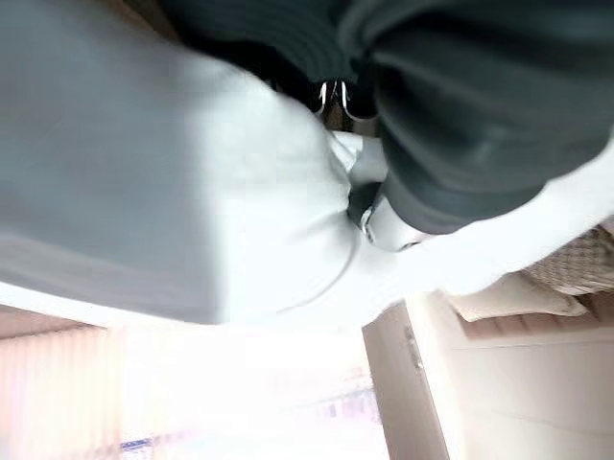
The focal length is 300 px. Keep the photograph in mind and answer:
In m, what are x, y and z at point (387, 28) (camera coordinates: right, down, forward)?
(0.018, -0.053, 0.073)

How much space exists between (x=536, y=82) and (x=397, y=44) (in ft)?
0.105

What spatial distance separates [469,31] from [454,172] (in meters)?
0.039

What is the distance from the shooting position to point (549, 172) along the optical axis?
104 millimetres

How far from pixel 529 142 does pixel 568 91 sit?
1.60 inches

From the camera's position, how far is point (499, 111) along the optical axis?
0.262 feet

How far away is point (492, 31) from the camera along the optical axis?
0.238ft

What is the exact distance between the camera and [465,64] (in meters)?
0.068

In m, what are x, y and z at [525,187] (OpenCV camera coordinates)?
(0.073, -0.021, 0.104)

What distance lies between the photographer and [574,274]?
2.501 feet

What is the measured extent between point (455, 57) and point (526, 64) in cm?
1.5

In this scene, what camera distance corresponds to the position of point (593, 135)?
0.320 ft

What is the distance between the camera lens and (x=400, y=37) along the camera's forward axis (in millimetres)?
73

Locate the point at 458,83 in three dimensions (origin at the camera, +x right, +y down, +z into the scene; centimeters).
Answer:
(3.5, -4.0, 7.3)

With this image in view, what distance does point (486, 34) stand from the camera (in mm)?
68

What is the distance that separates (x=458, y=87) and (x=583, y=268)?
0.919 metres

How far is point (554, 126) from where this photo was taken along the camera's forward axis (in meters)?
0.081
